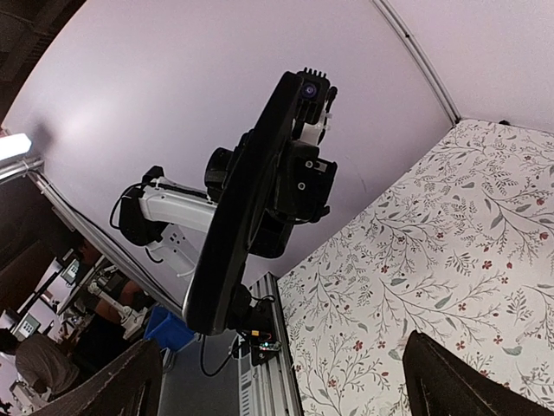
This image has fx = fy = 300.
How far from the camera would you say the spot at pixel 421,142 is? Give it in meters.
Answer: 0.782
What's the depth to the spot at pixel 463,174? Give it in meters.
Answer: 0.556
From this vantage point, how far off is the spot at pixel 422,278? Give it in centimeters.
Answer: 45.7
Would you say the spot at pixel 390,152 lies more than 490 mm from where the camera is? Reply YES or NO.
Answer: YES.
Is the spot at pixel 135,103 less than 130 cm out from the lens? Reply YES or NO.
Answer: YES.
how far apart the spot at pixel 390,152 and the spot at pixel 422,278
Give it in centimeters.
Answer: 43.0
